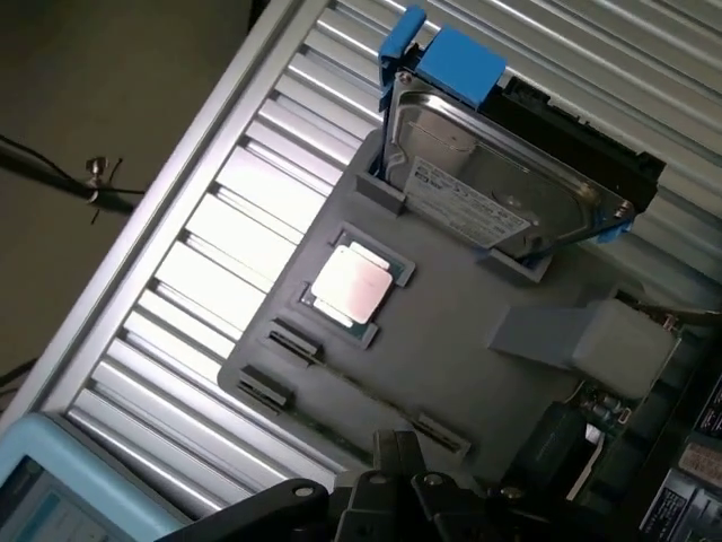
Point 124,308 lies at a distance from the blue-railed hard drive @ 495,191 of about 25.8 cm.
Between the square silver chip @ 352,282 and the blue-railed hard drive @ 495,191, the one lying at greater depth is the square silver chip.
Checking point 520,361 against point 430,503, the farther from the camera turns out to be point 520,361.
